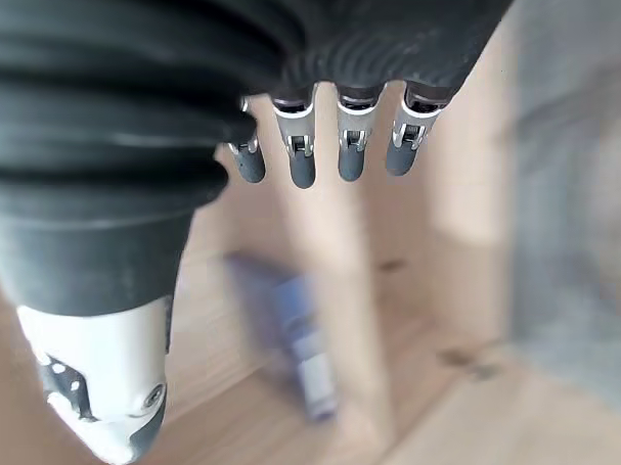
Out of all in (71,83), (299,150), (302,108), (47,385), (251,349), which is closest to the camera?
(71,83)

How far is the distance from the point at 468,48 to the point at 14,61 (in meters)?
0.084

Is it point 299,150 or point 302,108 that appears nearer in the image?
point 302,108

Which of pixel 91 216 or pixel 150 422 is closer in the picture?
pixel 91 216

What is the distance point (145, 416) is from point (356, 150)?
0.477 feet

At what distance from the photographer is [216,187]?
0.210 ft

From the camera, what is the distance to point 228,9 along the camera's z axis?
0.048 meters

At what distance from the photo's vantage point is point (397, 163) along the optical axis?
0.584ft

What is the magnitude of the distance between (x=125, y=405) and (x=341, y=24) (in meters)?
0.087

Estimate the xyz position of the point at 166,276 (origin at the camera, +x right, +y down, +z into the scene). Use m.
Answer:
(-0.030, 0.009, 0.064)

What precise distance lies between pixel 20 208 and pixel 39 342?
0.028 metres

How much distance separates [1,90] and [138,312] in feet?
0.127

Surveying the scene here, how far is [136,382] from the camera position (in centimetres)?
6.2

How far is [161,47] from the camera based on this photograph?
0.042m

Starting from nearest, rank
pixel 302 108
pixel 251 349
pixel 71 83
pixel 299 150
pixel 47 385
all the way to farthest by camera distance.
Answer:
pixel 71 83 < pixel 47 385 < pixel 302 108 < pixel 299 150 < pixel 251 349

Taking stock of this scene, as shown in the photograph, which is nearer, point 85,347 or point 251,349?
point 85,347

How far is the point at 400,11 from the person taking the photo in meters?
0.065

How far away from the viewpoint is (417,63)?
0.079 meters

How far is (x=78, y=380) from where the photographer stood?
0.058 metres

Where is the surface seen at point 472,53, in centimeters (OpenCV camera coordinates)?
(3.8, -4.2, 8.0)

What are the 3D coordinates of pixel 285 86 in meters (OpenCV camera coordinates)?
(-0.005, -0.031, 0.070)

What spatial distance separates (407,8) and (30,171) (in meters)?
0.069

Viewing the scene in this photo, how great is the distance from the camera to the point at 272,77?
0.201 ft
